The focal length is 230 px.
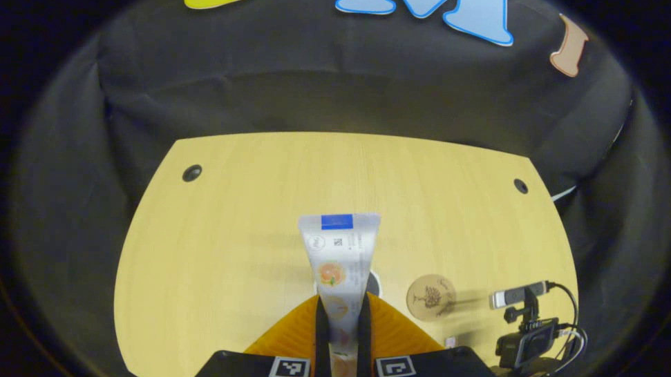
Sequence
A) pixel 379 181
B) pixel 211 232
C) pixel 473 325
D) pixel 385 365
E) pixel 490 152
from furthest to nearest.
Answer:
1. pixel 490 152
2. pixel 379 181
3. pixel 211 232
4. pixel 473 325
5. pixel 385 365

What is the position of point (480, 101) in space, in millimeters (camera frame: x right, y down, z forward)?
(391, -280, 461)

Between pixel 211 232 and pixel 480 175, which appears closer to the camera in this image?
pixel 211 232

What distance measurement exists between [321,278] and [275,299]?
0.945ft

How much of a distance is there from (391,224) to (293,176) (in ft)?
0.847

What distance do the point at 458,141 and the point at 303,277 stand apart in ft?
2.006

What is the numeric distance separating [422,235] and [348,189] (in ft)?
0.648

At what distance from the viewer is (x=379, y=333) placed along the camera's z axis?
0.085m

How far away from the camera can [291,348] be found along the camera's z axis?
72 mm

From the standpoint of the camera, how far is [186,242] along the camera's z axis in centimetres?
39.1

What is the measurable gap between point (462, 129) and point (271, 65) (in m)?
0.564

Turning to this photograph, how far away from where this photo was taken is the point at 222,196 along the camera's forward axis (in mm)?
475

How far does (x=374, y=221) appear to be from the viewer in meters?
0.125

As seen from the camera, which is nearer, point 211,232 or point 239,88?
point 211,232

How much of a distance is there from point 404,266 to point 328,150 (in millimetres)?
377

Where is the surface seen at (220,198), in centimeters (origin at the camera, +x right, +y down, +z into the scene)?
(-27.5, 2.3, 47.1)

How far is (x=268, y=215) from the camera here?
17.55 inches

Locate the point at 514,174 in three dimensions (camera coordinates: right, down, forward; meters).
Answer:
(0.582, -0.067, 0.541)

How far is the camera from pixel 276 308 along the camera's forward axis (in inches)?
12.58

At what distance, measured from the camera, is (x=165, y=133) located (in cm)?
64.3

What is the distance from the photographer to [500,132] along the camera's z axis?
52.5 cm

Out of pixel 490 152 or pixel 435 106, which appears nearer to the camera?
pixel 435 106

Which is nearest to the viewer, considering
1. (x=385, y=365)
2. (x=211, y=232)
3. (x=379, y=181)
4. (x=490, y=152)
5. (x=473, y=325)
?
(x=385, y=365)
